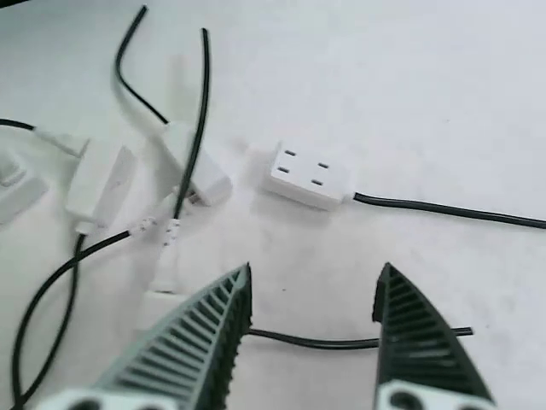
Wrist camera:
<question>Find the depth of pixel (x=534, y=59). A rough figure will do.</question>
<answer>Judging by eye, pixel (x=534, y=59) is 0.30m from the camera.</answer>
<question>Give me the depth of pixel (x=156, y=394). A rough figure will do.</question>
<answer>Seen from the camera, pixel (x=156, y=394) lies at a depth of 0.08m.</answer>
<question>Pixel (x=102, y=96) — depth? A rough figure will do.</question>
<answer>Relative to the camera, pixel (x=102, y=96) sits at a depth of 0.28m.</answer>
<question>So how far away from us is pixel (x=173, y=377) in this picture? A rough figure will do.</question>
<answer>The distance between the lens and pixel (x=173, y=377) is 0.08m.</answer>
